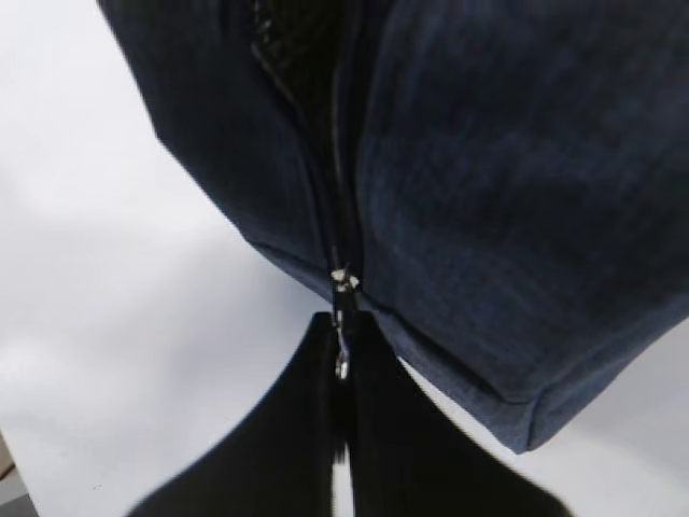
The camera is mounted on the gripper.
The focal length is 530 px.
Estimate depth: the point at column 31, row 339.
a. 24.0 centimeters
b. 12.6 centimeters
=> a. 24.0 centimeters
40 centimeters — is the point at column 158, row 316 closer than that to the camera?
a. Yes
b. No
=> a. Yes
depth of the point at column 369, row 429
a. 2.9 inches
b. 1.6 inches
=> a. 2.9 inches
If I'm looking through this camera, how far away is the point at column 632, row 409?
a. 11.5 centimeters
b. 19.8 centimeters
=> b. 19.8 centimeters
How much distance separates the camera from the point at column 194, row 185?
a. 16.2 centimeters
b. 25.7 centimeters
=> b. 25.7 centimeters
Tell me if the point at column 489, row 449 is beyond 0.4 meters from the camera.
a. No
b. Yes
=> a. No
